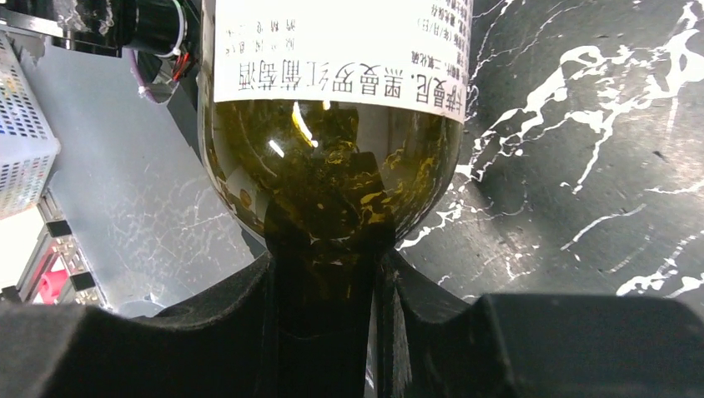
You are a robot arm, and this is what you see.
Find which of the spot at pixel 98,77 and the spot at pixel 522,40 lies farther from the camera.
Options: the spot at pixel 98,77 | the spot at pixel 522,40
the spot at pixel 98,77
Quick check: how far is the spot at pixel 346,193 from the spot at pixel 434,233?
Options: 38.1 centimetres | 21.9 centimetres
21.9 centimetres
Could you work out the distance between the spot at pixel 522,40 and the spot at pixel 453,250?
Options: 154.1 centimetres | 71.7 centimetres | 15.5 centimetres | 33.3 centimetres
15.5 centimetres
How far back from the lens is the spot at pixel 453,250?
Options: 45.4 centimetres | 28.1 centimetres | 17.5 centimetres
28.1 centimetres
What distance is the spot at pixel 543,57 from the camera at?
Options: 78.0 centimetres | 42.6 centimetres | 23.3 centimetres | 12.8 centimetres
23.3 centimetres
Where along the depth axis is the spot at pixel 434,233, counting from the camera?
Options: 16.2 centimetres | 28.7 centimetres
28.7 centimetres
